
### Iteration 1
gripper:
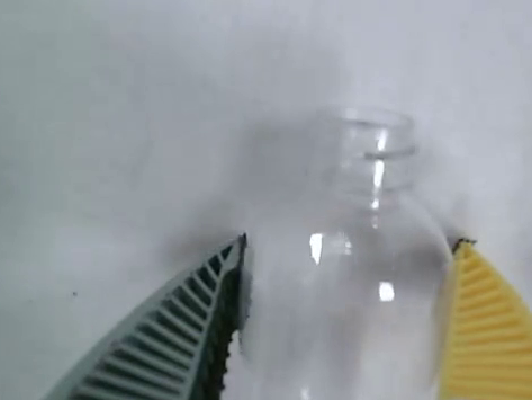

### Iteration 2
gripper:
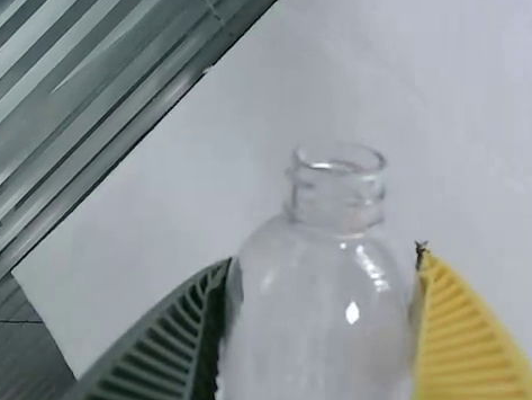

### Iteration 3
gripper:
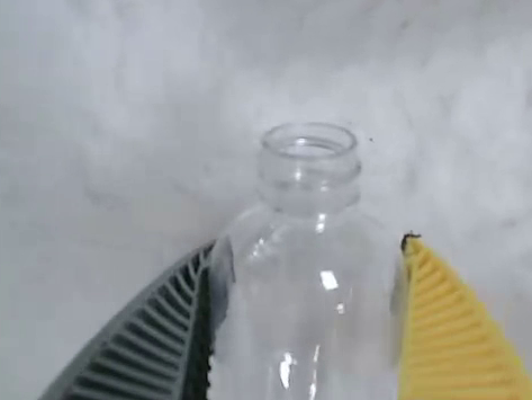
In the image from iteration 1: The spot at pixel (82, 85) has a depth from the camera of 11 centimeters.
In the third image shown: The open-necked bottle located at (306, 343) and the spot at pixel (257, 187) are 5 centimeters apart.
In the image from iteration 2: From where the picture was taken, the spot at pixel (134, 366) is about 9 centimeters away.
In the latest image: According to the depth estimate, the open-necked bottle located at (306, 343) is 14 centimeters from the camera.
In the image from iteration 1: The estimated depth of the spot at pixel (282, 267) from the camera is 13 centimeters.
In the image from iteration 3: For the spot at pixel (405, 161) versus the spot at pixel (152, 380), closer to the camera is the spot at pixel (152, 380).
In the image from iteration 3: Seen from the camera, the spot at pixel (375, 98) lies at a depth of 14 centimeters.
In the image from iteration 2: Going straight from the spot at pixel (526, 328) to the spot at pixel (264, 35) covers 24 centimeters.
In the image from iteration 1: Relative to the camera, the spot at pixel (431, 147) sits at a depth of 11 centimeters.
